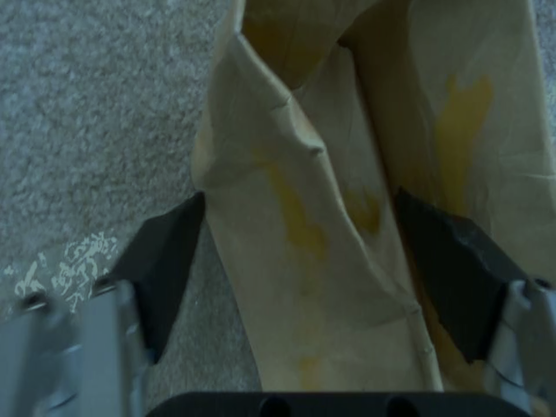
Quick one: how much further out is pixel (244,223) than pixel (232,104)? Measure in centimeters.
About 3.8 centimeters.
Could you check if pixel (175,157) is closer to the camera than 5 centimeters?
No.
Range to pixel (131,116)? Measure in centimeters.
About 12.4 centimeters.
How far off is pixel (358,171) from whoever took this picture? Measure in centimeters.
About 14.3 centimeters.
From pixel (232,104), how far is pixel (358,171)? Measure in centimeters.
About 7.9 centimeters.
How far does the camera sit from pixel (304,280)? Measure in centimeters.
About 12.2 centimeters.
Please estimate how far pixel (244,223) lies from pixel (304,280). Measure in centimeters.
About 3.2 centimeters.
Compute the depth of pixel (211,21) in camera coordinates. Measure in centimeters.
About 13.1 centimeters.
